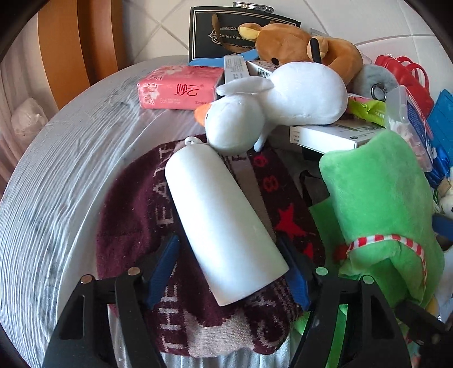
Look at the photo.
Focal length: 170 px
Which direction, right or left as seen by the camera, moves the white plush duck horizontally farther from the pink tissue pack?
right

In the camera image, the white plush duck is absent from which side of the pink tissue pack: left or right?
left

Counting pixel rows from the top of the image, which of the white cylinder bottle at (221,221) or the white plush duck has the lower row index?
the white plush duck

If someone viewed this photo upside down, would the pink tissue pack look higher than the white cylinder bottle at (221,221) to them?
no

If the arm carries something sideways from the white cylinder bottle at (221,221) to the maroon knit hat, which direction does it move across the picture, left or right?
left

